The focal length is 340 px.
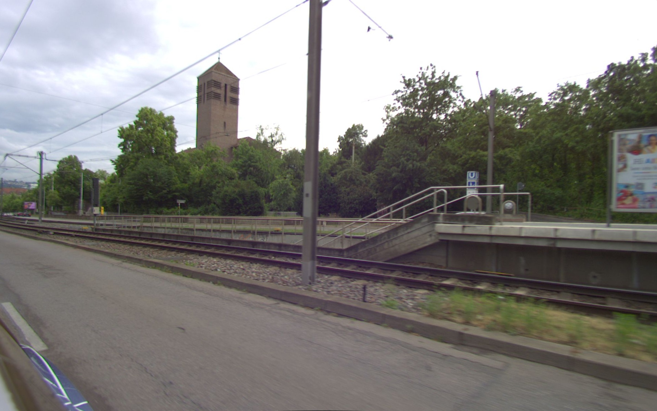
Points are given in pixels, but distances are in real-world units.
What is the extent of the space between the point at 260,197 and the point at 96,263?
31.9m

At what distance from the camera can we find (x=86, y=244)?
15590 millimetres

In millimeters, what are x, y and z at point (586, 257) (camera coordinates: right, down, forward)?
(5402, 1058, 7003)

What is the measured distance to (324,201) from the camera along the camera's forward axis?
120ft

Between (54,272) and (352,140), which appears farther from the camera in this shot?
(352,140)

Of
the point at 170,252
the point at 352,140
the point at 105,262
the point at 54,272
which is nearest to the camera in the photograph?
the point at 54,272

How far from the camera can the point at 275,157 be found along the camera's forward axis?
56.1m

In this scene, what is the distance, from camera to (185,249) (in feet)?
45.8

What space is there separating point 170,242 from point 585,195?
36247mm

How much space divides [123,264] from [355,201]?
28.2 meters

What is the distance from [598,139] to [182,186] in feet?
169

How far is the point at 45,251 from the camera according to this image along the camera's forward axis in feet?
44.0

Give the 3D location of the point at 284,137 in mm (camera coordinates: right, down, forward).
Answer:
(-7439, -12516, 65517)

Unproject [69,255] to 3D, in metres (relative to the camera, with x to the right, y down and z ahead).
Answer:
(-8.96, 1.76, 12.02)

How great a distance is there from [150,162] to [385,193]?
1530 inches

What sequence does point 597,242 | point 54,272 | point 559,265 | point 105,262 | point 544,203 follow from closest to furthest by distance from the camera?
1. point 597,242
2. point 559,265
3. point 54,272
4. point 105,262
5. point 544,203

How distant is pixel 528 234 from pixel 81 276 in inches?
397

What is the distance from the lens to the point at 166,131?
64.5 m

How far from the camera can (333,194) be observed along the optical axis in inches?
1492

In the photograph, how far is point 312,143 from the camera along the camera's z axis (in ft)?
21.9

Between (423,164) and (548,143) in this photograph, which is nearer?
(423,164)

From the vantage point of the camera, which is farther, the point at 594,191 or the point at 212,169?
the point at 212,169

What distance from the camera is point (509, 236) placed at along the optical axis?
24.1 ft
